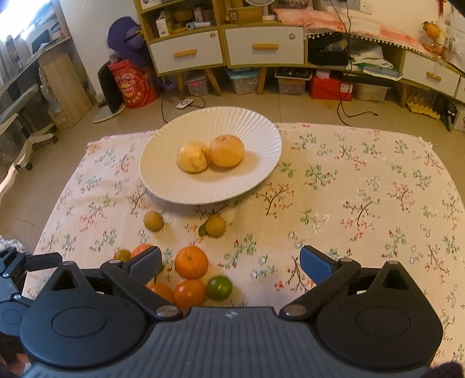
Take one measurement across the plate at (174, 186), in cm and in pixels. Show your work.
Real size ≈ 20.9 cm
Opposite edges: (139, 170), (281, 140)
Apparent size = √((281 - 139)² + (170 - 140)²) = 145 px
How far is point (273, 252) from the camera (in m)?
0.236
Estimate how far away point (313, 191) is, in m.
0.278
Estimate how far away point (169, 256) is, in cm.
25.8
